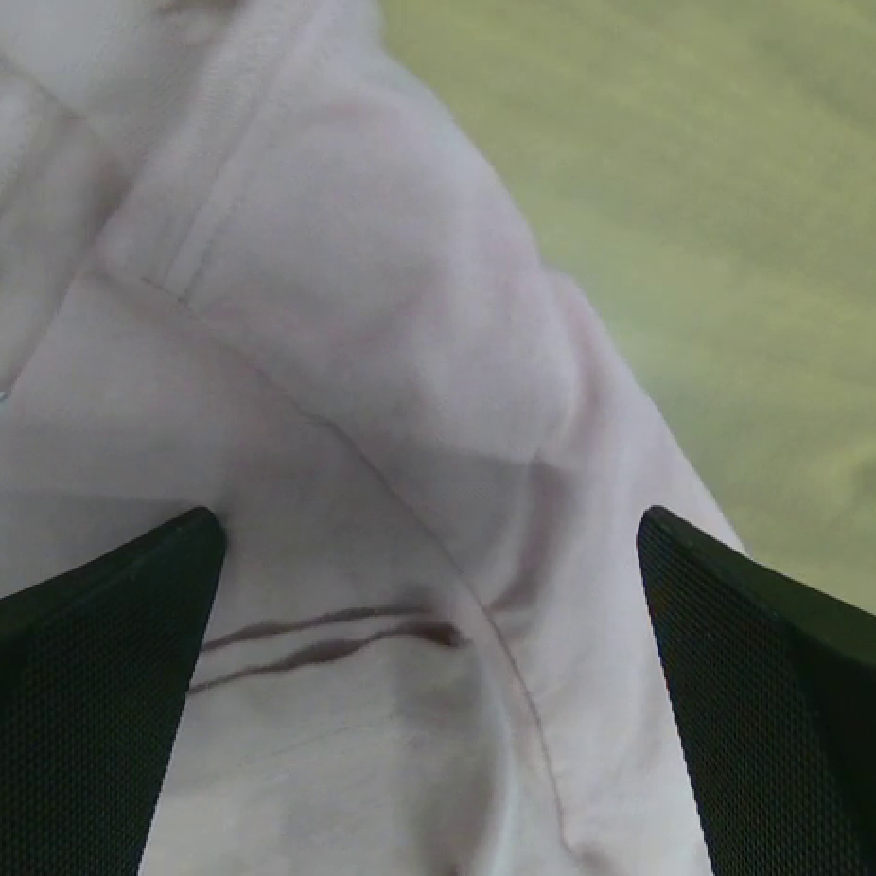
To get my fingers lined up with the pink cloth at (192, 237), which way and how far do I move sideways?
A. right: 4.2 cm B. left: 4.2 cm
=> B.
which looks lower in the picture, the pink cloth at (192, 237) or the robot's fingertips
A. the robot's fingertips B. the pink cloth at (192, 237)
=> A.
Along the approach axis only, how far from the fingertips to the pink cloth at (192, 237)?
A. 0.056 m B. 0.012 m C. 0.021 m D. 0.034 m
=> D.
